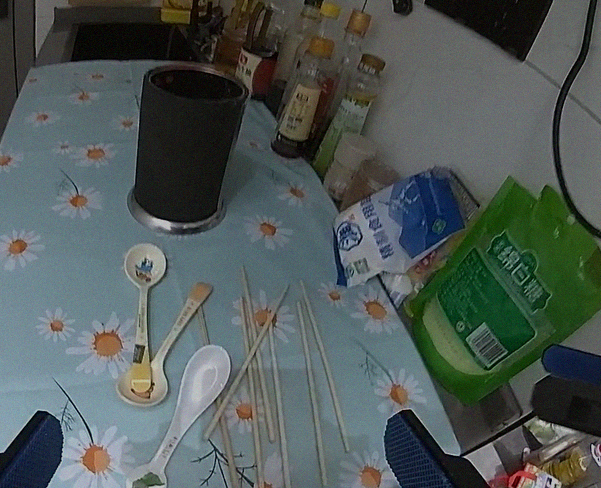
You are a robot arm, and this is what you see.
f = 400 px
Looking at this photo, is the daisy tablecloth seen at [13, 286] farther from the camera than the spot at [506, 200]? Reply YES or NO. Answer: NO
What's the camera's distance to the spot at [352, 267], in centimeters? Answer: About 46.8 cm
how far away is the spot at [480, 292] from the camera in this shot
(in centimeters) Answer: About 37.8 cm
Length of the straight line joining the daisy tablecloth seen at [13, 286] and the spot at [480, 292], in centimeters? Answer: About 46.6 cm
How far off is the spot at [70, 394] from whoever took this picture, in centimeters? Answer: About 26.6 cm
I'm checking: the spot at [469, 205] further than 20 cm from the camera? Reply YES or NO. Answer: YES
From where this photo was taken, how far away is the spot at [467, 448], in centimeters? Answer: About 36.3 cm
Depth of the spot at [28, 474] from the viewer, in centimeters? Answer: About 6.7 cm
